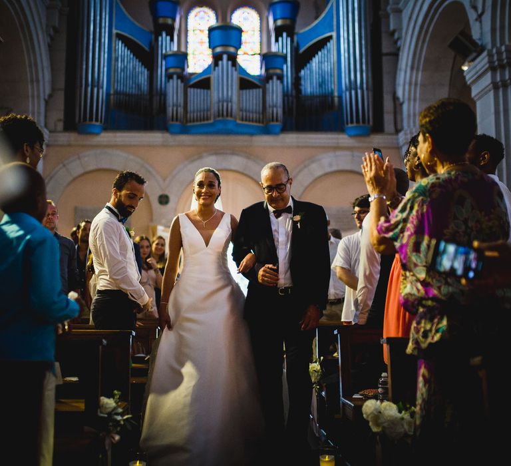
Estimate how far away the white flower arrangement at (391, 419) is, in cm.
280.9
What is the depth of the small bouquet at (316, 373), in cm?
480.5
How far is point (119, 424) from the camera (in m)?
3.199
